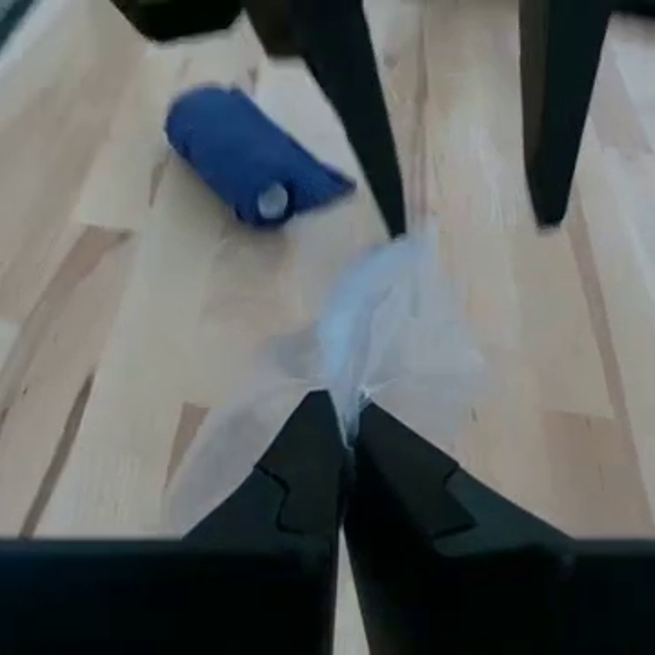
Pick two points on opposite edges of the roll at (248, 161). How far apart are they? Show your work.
Physical size ≈ 10.7 cm
Edges: (174, 101), (308, 210)
Apparent size = √((308 - 174)² + (210 - 101)²) = 173 px
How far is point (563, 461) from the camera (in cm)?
28.2
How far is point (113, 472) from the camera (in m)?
0.253
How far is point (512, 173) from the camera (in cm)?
41.1
